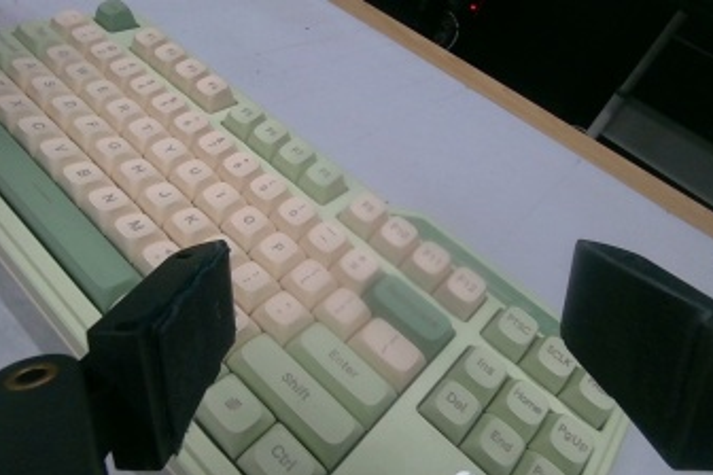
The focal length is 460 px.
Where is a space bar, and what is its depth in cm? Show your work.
Location: (92, 261)
Opposite edges: (26, 224), (62, 191)
Span in the image = sqrt((62 - 26)^2 + (224 - 191)^2) = 49 px
Actual span ≈ 1.8 cm
Depth = focal length * actual span / span in the image = 460 * 1.8 / 49 = 16.9 cm
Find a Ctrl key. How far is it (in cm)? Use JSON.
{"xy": [279, 465], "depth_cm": 13.8}
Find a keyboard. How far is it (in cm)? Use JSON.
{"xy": [404, 395], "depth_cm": 16.9}
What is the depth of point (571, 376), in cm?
18.4
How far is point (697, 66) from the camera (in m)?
1.288
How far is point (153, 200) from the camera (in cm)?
19.4
